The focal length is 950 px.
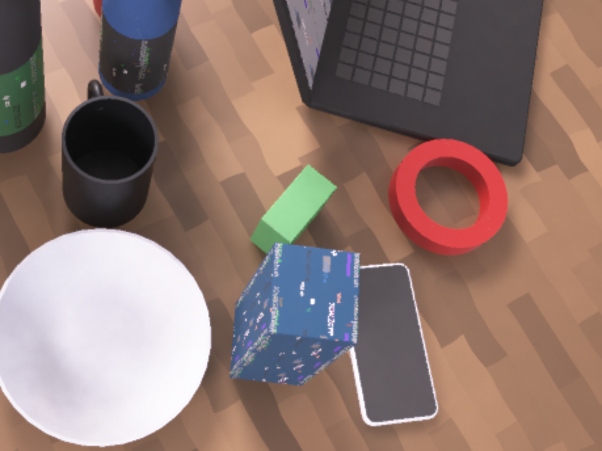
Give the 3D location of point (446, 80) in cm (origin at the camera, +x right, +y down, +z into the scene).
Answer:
(15.0, -15.1, 99.9)

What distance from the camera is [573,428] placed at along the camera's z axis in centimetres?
91.8

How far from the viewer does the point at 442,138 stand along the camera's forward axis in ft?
3.201

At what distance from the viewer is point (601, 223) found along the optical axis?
998 millimetres

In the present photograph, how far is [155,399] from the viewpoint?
0.822m

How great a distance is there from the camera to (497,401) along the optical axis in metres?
0.909

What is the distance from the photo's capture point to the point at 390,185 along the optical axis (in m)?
0.954

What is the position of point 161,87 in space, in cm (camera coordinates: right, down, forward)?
(-13.8, -13.8, 93.7)

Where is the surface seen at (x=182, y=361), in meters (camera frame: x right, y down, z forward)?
(-0.104, 0.120, 0.835)

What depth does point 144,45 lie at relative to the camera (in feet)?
2.706

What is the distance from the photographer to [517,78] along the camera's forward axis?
1.020 meters

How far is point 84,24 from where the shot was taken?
0.941 metres
